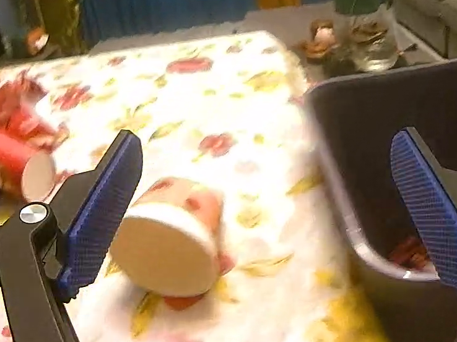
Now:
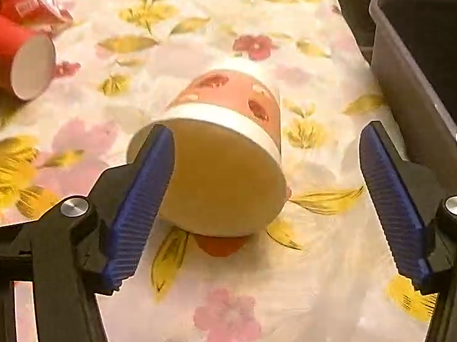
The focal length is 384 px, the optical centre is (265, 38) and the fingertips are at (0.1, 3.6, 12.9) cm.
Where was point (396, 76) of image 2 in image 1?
[323, 163]
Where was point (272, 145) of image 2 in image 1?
[204, 231]
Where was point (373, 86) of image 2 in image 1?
[312, 170]
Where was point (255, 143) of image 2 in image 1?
[188, 231]
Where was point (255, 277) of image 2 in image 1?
[205, 325]
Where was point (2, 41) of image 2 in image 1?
[12, 157]
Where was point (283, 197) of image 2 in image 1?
[223, 267]
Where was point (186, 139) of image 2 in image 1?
[140, 230]
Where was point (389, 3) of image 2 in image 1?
[321, 96]
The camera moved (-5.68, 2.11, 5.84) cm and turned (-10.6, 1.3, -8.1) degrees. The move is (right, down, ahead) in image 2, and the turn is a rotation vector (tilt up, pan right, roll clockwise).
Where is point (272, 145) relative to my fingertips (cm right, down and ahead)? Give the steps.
In image 1: (204, 231)
Lens distortion: too large to triangulate
Depth by eye ≈ 15.2 cm
Right of the camera = (x - centre x) · depth / focal length = (272 - 265) · 15.2 / 384 = 0.3 cm
Down from the camera = (y - centre y) · depth / focal length = (145 - 38) · 15.2 / 384 = 4.2 cm
Offset = (right, down, depth) - fingertips = (0.3, 4.2, 15.2) - (0.1, 3.6, 12.9) = (0.2, 0.6, 2.3) cm
Would the fingertips close on that exact spot? no
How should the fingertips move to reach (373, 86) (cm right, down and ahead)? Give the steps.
In image 1: (312, 170)
Lens distortion: small
Corrected for the turn = (312, 170) rotated by (10.6, -1.3, 8.1) degrees = (288, 99)
Disparity in x = 288 - 373 = -85 px
Pixels from centre = 288 - 265 = 23 px
Depth = (focal length · move right - pixels from centre · move ahead) / disparity = (384 · (-5.68) - 23 · 5.84) / (-85) = (-2181.12 - 134.32) / (-85) = -2315.44 / (-85) = 27.2 cm
Right of the camera ≈ 7.9 cm
Down from the camera ≈ 3.5 cm
Offset = (right, down, depth) - fingertips = (7.9, 3.5, 27.2) - (0.1, 3.6, 12.9) = (7.8, -0.1, 14.3) cm
Would the fingertips close on that exact spot? no
